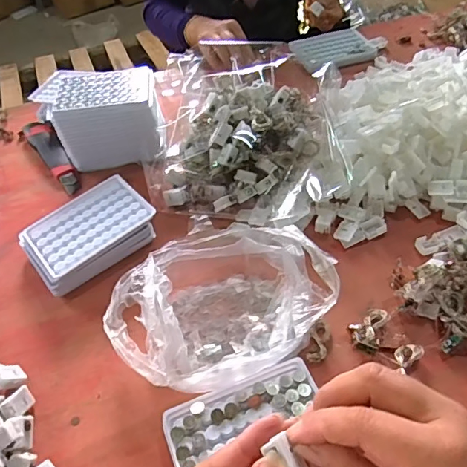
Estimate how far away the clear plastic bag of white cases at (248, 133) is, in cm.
57.5
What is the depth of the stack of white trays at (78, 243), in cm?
54.5
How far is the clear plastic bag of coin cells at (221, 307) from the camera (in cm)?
45.6
